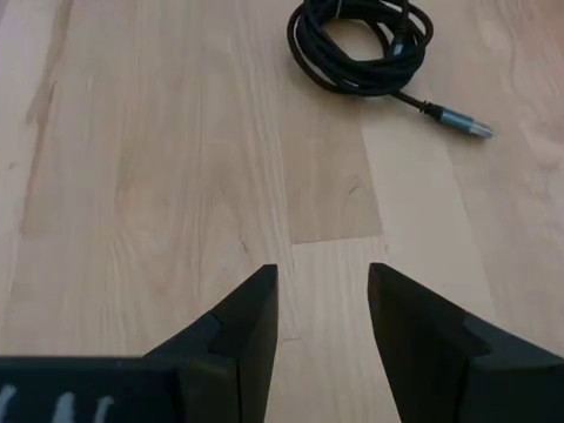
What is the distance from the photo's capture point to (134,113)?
0.227 m

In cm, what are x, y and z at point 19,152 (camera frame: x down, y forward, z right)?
(-3.4, 21.6, -14.9)

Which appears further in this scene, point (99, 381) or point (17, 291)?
point (17, 291)

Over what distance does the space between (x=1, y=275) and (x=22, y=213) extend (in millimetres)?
34

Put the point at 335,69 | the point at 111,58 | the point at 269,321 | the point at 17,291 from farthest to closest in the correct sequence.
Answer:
the point at 111,58
the point at 335,69
the point at 17,291
the point at 269,321

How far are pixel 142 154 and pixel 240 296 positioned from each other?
158 mm

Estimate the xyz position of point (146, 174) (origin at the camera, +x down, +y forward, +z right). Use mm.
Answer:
(-20, 209, -74)

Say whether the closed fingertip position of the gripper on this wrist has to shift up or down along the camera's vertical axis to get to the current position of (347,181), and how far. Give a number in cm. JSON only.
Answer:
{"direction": "up", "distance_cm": 3.5}

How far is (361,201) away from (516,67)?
0.142 meters

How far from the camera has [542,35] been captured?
24.9cm

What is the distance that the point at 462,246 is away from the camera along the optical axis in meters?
0.188

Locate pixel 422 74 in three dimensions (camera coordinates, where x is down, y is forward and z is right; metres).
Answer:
(-0.085, 0.236, 0.088)

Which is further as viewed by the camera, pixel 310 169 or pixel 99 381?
pixel 310 169

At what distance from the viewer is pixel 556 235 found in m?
0.189

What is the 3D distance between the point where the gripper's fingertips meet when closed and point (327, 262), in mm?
78

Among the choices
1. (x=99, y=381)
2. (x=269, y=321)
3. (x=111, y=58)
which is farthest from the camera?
(x=111, y=58)

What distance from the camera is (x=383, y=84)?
0.709 feet

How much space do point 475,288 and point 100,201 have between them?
0.194 metres

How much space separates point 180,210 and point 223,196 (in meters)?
0.024

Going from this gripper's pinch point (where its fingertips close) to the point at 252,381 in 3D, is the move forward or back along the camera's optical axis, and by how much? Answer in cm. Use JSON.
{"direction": "back", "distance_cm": 4.1}

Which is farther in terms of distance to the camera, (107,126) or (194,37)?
(194,37)

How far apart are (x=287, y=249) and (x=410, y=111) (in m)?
0.113

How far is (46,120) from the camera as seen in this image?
0.226m

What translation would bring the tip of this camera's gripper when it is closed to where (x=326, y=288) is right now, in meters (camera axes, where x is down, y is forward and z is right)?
(0.018, 0.071, 0.009)

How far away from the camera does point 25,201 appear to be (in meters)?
0.203

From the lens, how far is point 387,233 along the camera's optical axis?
19.2 cm

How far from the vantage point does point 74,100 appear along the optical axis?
23.1 centimetres
